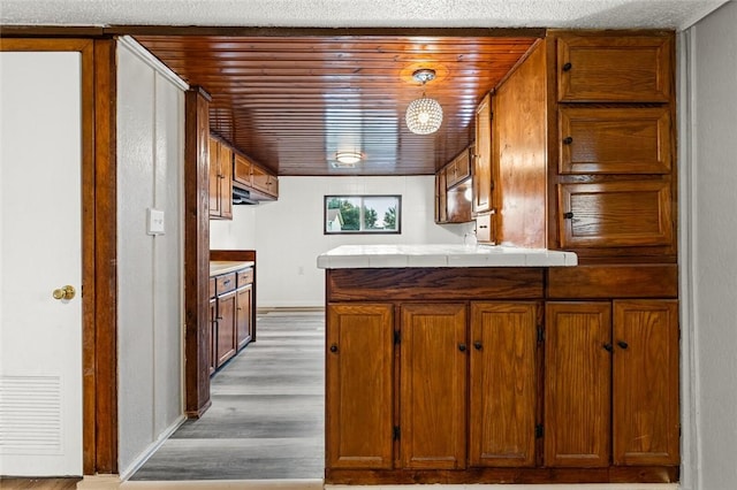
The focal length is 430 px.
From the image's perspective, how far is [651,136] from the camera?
6.10 feet

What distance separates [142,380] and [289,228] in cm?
454

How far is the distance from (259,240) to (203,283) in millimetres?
3981

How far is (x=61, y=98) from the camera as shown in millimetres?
1812

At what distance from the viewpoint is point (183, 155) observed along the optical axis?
248 cm

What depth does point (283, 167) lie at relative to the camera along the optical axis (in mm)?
5672

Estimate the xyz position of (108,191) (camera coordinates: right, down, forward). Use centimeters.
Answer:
(-110, -23, 182)

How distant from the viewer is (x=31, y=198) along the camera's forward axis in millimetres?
1812

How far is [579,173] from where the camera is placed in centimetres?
187

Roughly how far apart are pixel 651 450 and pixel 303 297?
518cm

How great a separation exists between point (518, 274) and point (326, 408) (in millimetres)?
971

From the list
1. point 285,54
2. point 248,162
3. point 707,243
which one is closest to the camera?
point 707,243

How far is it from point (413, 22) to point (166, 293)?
5.95 ft

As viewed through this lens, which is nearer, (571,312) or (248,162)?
(571,312)

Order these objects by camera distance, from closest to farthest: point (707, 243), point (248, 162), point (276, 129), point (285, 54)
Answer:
point (707, 243) < point (285, 54) < point (276, 129) < point (248, 162)

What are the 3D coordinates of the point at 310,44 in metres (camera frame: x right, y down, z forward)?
(-0.27, -0.93, 1.98)

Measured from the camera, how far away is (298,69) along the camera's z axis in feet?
7.51

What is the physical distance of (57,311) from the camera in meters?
1.82

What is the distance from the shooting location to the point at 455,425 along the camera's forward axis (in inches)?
69.7

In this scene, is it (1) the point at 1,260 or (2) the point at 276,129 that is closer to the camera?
(1) the point at 1,260

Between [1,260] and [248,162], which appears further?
[248,162]

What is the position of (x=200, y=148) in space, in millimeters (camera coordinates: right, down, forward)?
(-996, -571, 2551)

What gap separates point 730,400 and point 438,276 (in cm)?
118
